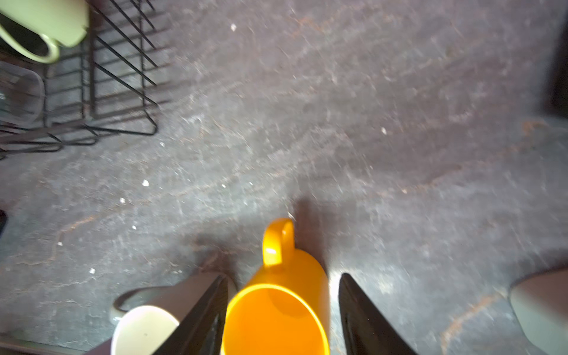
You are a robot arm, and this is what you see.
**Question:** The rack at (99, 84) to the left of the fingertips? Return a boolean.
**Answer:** true

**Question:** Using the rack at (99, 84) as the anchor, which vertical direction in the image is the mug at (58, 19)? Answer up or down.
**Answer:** up

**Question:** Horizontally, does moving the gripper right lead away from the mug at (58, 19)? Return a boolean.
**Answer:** true

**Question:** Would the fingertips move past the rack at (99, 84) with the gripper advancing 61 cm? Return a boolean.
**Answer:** true

